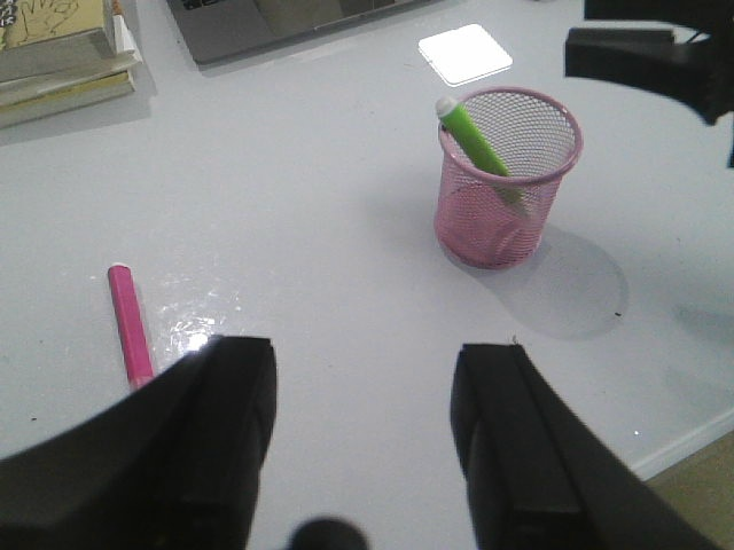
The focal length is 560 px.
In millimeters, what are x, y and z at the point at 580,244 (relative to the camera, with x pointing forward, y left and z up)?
(424, -160, 4)

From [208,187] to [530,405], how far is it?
414 millimetres

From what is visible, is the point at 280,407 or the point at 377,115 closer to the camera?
the point at 280,407

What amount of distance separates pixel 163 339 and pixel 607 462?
35.4 centimetres

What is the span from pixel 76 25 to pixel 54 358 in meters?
0.288

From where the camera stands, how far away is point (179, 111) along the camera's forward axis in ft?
1.713

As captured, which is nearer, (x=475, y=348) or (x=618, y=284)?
(x=475, y=348)

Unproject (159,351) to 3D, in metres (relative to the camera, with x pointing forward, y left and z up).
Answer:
(0.382, 0.140, -0.069)

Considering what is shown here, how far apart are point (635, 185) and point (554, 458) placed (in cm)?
43.0

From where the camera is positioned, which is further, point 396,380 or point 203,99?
point 203,99

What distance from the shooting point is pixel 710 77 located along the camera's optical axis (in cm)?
25.5

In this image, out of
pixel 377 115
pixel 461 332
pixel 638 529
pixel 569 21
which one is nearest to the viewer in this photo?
pixel 638 529

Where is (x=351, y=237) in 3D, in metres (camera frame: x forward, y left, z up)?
(0.434, 0.013, 0.009)

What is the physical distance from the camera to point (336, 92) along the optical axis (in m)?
0.533

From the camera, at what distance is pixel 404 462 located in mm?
336

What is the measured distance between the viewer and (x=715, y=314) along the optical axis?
1.273ft

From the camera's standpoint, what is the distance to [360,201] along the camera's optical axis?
0.455 m

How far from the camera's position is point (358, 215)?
44.5cm

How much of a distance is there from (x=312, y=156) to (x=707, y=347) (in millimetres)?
327

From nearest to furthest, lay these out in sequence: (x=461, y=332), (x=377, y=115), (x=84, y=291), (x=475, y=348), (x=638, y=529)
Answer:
(x=638, y=529), (x=475, y=348), (x=461, y=332), (x=84, y=291), (x=377, y=115)

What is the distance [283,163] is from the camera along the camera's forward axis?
481 millimetres

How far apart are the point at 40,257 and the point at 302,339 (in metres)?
0.215

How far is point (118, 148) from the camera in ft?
1.627
